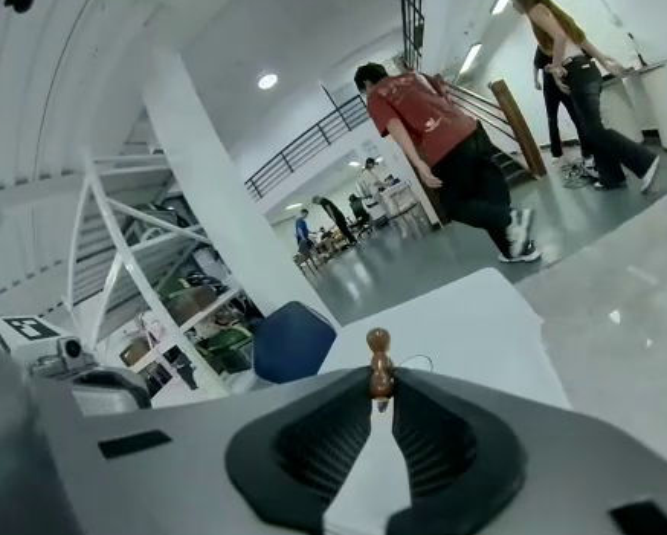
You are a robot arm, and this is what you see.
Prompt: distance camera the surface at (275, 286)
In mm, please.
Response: 1299 millimetres

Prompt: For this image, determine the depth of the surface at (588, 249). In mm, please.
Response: 738 millimetres

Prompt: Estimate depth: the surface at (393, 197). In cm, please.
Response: 301.9 centimetres

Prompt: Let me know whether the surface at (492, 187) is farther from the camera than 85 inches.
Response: no

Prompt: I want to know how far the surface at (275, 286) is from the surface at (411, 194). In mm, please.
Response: 2321 millimetres

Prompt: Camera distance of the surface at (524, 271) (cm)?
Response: 100.8 centimetres

